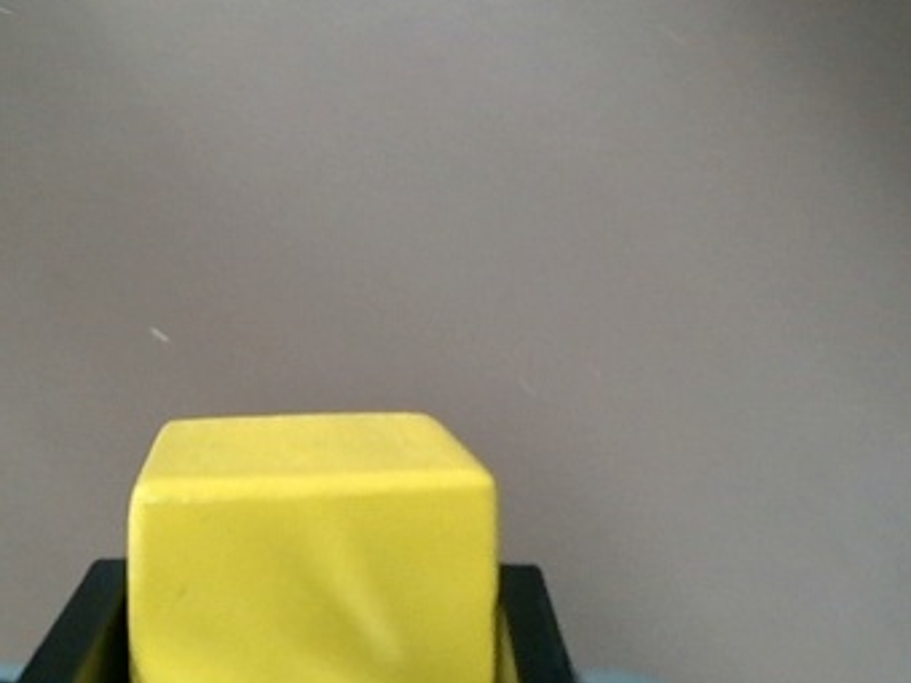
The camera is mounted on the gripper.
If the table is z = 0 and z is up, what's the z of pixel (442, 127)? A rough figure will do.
Its height is 0 cm.

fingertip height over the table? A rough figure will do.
I'd estimate 37 cm.

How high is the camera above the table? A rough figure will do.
The camera is at 52 cm.

